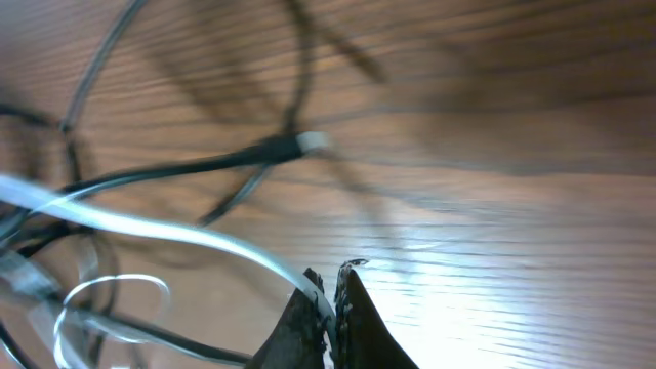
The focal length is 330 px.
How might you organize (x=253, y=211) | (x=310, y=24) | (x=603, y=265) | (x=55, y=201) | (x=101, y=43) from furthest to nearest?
(x=55, y=201) > (x=101, y=43) > (x=253, y=211) > (x=310, y=24) > (x=603, y=265)

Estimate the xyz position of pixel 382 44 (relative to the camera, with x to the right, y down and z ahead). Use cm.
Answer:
(2.7, -6.4, 15.4)

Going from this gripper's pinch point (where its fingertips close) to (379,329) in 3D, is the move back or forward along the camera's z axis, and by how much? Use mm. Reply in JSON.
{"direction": "back", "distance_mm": 32}

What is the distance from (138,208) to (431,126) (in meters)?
0.217

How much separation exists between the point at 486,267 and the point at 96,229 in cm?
29.3

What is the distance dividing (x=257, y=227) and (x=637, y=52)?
18.7 centimetres

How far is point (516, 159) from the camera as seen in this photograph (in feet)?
0.450

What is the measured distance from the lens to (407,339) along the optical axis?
6.66 inches

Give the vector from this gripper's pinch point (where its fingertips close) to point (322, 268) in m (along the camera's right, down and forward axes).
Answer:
(-0.001, 0.013, 0.091)

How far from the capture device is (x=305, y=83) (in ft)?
0.571

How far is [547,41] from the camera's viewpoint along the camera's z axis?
12.7cm

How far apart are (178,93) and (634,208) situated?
0.239 m

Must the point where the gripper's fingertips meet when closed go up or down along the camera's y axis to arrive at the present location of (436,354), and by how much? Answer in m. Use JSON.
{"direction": "down", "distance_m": 0.050}

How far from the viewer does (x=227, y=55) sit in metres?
0.194

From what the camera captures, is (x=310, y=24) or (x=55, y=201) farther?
(x=55, y=201)

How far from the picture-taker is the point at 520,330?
145 millimetres

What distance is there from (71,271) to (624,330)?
1.282 feet

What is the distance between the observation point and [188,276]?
235mm

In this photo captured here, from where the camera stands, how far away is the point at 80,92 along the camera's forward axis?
26.1 centimetres

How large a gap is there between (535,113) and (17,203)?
43.2cm

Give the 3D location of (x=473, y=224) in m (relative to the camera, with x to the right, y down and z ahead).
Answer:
(0.066, 0.019, 0.148)

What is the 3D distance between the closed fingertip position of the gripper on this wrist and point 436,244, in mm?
81

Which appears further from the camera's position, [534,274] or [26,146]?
[26,146]

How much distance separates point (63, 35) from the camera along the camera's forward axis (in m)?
0.260

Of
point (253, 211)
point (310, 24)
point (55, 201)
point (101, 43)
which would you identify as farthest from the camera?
point (55, 201)

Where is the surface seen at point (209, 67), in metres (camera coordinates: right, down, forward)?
(-0.070, -0.070, 0.201)

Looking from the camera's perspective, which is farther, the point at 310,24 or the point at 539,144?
the point at 310,24
